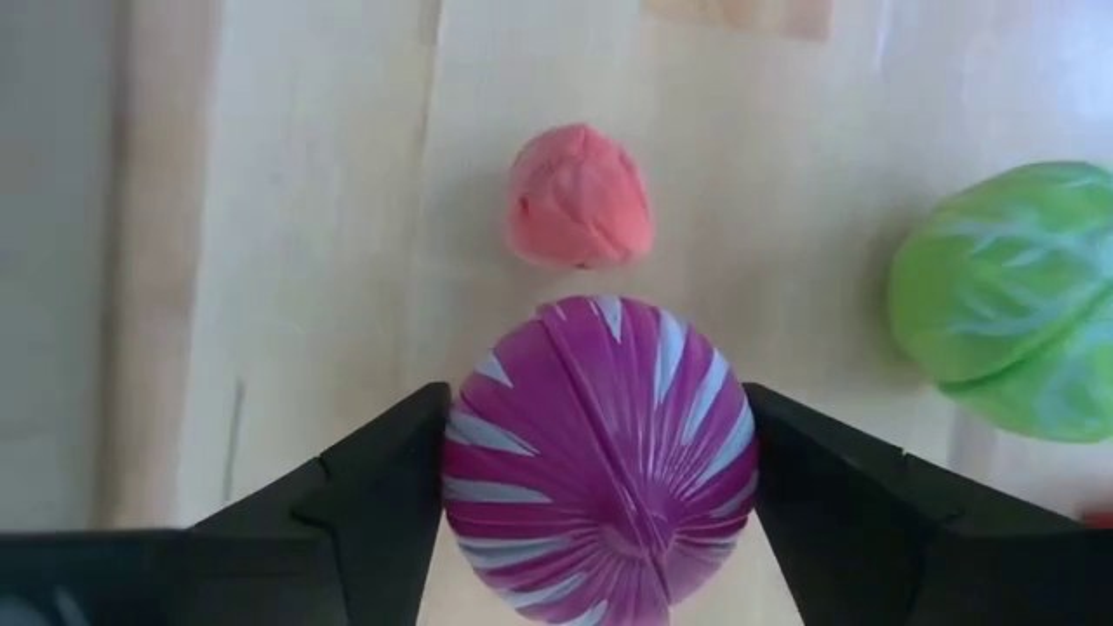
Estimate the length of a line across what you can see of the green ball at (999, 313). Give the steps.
True span ≈ 4.8 cm
Edge pixels: (999, 174), (999, 426)
Span in the image = 426 - 174 = 252 px
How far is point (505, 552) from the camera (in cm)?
8.3
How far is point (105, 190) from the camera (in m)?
0.12
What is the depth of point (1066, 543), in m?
0.05
